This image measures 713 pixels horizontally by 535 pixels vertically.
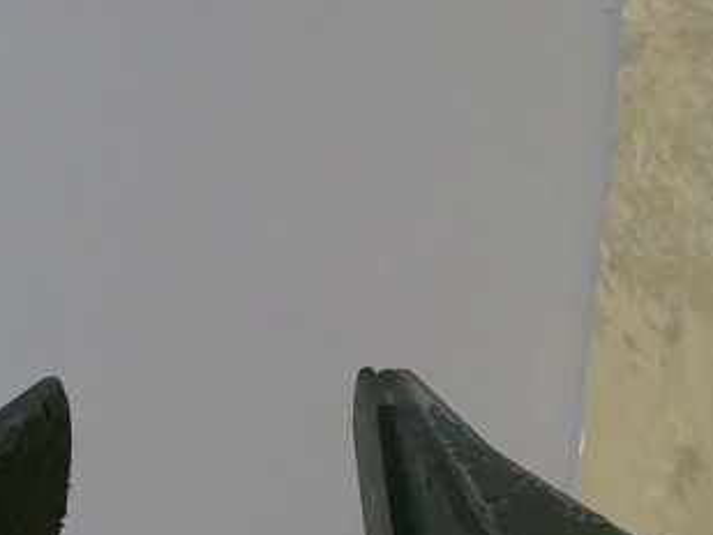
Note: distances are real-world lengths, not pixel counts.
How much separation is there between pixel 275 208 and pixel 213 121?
0.147 ft

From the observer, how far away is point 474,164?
452mm

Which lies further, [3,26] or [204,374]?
[204,374]

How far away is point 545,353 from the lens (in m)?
0.475

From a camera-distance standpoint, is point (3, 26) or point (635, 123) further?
point (635, 123)

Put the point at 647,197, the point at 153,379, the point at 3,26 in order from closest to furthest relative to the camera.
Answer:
the point at 3,26
the point at 153,379
the point at 647,197

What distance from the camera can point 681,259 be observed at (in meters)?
0.426

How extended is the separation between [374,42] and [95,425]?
19.7cm

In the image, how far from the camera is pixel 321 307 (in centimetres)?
42.9

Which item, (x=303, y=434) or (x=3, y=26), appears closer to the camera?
(x=3, y=26)

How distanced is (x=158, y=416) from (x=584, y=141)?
9.10 inches

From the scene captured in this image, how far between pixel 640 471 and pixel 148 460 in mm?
208

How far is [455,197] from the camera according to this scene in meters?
0.450

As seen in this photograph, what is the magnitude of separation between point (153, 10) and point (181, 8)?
0.011m

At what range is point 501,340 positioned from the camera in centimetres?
46.5

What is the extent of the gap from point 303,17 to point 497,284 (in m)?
0.149

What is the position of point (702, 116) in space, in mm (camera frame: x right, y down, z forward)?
(138, -63, 418)

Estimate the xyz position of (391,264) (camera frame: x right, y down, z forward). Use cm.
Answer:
(1.2, -0.3, 44.1)

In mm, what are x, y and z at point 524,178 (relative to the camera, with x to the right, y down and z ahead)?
(73, -42, 463)

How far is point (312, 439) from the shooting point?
0.433 metres

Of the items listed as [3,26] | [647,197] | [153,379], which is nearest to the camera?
[3,26]

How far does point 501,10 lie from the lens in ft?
1.479

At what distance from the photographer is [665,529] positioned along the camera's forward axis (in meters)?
0.428
